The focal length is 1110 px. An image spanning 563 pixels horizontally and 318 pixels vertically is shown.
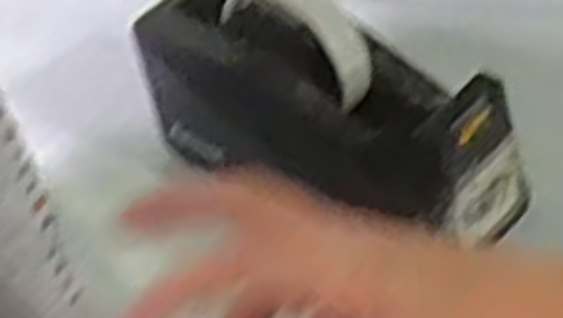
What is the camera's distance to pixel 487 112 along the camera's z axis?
49.8 cm

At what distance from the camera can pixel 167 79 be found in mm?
587

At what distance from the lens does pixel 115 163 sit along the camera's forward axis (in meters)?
0.64

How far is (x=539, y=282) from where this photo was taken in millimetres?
342

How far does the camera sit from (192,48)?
0.56 meters

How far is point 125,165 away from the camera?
63.2 cm

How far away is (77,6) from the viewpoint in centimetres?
76.4
